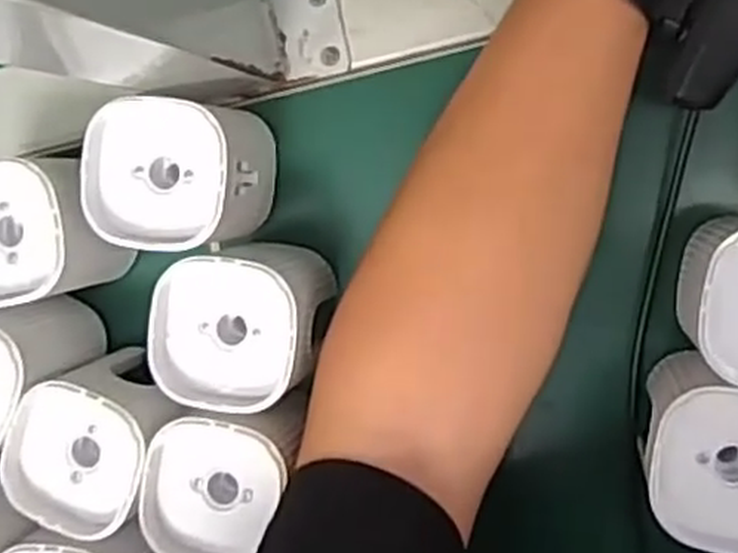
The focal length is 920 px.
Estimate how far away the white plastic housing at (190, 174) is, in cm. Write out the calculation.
Edges: (79, 174), (276, 174)
Physical span: about 7.6 cm
Apparent span = 276 - 79 = 197 px
Distance = focal length * physical span / apparent span = 920 * 7.6 / 197 = 35.5 cm
